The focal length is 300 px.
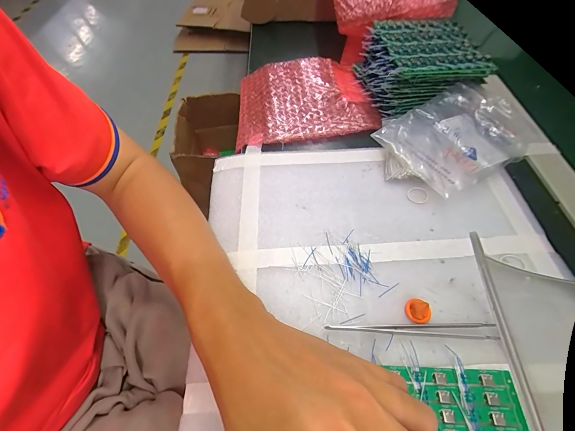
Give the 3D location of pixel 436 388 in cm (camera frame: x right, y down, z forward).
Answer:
(10.9, 12.7, 22.1)

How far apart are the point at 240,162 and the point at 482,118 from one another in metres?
0.295

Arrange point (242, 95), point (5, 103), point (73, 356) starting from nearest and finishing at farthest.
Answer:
point (5, 103), point (73, 356), point (242, 95)

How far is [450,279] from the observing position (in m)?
0.274

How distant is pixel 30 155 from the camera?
227 millimetres

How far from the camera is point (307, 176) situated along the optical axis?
351mm

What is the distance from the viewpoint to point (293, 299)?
0.863 feet

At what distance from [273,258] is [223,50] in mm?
2346

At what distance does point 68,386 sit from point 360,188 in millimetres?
361

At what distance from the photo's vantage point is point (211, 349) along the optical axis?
0.179 meters

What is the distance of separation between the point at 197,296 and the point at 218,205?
0.479ft

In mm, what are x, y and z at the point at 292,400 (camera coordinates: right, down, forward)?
(3, 95, 155)

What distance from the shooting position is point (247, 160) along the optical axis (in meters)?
0.367

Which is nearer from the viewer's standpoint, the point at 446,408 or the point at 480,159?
the point at 446,408

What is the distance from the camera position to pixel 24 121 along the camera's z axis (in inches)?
8.46

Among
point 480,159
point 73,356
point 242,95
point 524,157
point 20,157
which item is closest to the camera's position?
point 20,157

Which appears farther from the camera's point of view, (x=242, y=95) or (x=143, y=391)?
(x=242, y=95)

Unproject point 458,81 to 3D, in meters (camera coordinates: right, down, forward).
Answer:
(0.218, -0.170, 0.384)

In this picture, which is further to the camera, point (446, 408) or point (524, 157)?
point (524, 157)

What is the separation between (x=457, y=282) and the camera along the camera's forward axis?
10.67 inches

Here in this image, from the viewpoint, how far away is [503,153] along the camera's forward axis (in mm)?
340

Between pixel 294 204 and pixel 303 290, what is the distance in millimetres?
98

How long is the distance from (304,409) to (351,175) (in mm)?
256
